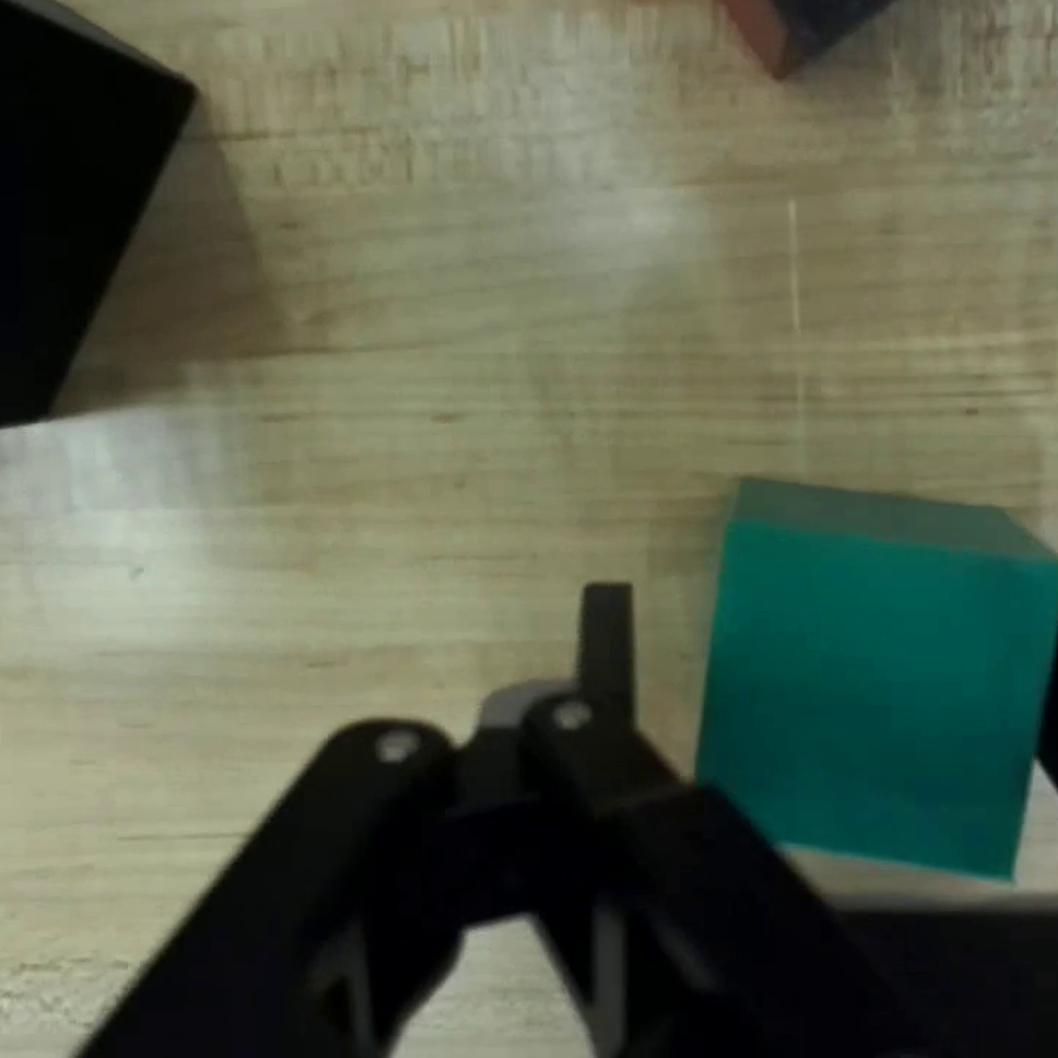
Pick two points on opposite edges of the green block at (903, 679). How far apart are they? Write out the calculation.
Actual size ≈ 4.3 cm
Edges: (708, 646), (1043, 703)
Size in the image = sqrt((1043 - 708)^2 + (703 - 646)^2) = 340 px
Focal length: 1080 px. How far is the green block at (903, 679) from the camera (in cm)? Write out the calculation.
Distance = focal length * actual size / size in the image = 1080 * 4.3 / 340 = 13.7 cm
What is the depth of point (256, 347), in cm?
19.1
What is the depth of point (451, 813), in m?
0.111
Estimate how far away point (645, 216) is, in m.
0.181
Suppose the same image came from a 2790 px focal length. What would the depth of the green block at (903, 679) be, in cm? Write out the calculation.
Distance = focal length * actual size / size in the image = 2790 * 4.3 / 340 = 35.3 cm
